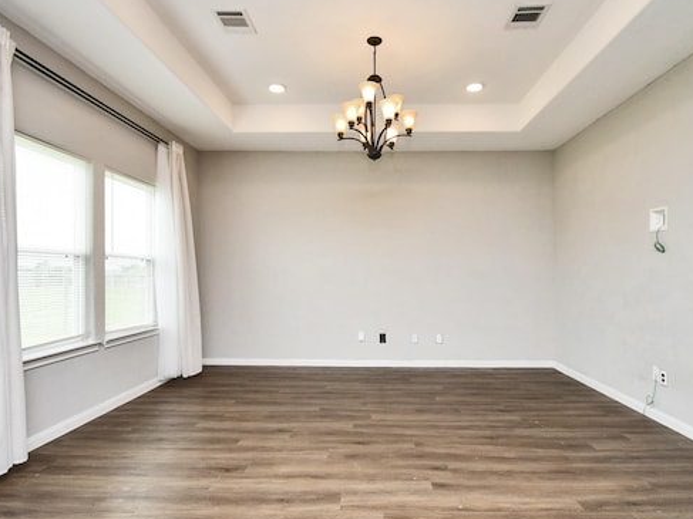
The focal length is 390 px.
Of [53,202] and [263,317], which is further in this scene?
[263,317]

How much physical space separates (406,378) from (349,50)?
3.46m

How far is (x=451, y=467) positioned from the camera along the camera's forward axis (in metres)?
2.40

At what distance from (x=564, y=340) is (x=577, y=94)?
2893mm

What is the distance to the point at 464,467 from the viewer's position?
94.1 inches

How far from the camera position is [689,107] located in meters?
2.85

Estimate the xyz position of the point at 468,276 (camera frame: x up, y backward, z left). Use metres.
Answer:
(-0.23, -5.09, -1.63)

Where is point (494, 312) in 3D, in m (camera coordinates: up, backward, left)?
(-0.70, -5.04, -1.97)

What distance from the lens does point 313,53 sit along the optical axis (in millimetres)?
3545

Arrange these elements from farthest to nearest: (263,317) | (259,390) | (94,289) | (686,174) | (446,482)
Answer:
(263,317)
(259,390)
(94,289)
(686,174)
(446,482)

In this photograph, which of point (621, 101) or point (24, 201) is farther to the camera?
point (621, 101)

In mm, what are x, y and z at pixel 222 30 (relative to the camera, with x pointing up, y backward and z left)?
(1835, -3281, 983)

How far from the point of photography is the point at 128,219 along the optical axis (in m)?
4.15

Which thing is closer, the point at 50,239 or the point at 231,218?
the point at 50,239

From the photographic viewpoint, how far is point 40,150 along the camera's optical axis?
3074 millimetres

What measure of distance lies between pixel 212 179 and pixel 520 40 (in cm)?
398

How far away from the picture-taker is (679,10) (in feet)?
7.78

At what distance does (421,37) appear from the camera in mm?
3253

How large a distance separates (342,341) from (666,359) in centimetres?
346

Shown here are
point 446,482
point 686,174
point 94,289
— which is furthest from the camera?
point 94,289

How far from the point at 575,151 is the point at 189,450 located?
195 inches

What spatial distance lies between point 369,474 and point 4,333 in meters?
2.31

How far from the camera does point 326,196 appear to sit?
17.4ft
